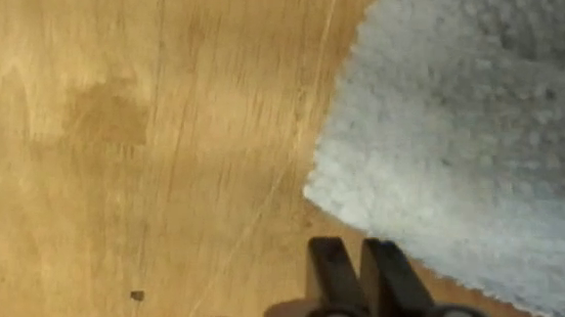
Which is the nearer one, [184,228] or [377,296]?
[377,296]

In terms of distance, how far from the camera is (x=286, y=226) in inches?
12.18

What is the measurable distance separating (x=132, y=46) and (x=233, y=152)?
0.06m

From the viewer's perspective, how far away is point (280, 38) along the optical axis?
305mm

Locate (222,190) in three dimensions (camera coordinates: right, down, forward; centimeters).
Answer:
(-2.5, 1.4, 31.3)

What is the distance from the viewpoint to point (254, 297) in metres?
0.31

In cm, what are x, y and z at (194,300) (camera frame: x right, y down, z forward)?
(-3.8, 6.1, 31.7)

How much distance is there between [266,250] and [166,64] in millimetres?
88

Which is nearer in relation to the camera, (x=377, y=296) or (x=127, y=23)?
(x=377, y=296)

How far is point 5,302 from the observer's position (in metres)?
0.33

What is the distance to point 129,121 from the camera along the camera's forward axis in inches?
12.49

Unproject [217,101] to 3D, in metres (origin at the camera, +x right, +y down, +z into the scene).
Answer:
(-0.027, -0.023, 0.311)

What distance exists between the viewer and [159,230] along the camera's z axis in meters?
0.32

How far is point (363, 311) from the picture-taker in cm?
13.6

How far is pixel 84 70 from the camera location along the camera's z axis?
319 mm

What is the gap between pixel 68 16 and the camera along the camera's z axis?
31.9 centimetres

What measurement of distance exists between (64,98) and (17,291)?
0.09m

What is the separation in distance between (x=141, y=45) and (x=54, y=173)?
6.9cm

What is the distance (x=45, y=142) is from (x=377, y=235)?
7.76 inches

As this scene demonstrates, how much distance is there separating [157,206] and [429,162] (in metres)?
0.18
